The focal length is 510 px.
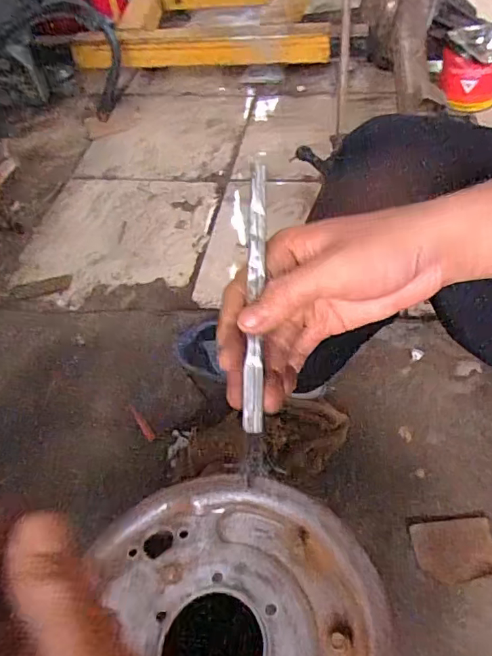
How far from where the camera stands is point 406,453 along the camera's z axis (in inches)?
27.57

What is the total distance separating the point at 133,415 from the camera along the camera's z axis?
2.676ft

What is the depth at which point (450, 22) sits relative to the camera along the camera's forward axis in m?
1.26

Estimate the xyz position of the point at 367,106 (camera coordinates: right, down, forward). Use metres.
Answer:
(0.348, -0.630, 1.425)

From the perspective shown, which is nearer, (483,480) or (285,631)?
(285,631)

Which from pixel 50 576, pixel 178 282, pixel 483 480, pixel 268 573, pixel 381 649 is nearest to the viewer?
pixel 50 576

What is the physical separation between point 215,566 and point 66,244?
83.5 centimetres

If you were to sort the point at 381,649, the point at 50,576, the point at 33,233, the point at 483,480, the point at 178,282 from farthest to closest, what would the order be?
the point at 33,233, the point at 178,282, the point at 483,480, the point at 381,649, the point at 50,576

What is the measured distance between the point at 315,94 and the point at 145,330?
933mm

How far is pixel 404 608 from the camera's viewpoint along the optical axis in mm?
589

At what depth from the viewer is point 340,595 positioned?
0.44 meters

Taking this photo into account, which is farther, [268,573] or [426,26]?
[426,26]

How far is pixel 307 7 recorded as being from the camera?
1.86 metres

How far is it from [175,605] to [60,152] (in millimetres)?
1181

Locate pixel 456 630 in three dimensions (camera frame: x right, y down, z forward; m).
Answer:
(0.245, 0.351, 0.569)

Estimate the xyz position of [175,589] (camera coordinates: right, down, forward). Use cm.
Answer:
(-6.4, 23.9, 46.8)

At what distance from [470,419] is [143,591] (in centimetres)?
50.4

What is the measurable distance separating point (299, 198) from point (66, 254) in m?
0.52

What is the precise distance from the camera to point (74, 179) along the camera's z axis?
1.27 m

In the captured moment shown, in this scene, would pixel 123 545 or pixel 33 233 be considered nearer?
pixel 123 545

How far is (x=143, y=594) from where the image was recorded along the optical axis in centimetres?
47.0

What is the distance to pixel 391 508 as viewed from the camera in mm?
649

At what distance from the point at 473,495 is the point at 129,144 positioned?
3.812 ft
